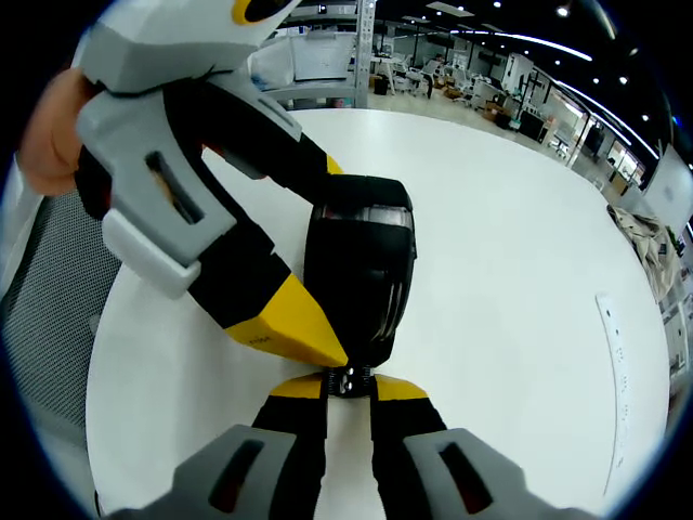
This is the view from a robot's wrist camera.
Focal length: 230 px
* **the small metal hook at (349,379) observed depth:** 4 in
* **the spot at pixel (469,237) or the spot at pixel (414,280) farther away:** the spot at pixel (469,237)
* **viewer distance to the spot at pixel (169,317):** 5 in
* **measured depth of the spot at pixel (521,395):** 4 in
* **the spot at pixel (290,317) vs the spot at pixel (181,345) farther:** the spot at pixel (181,345)
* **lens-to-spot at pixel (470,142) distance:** 14 in
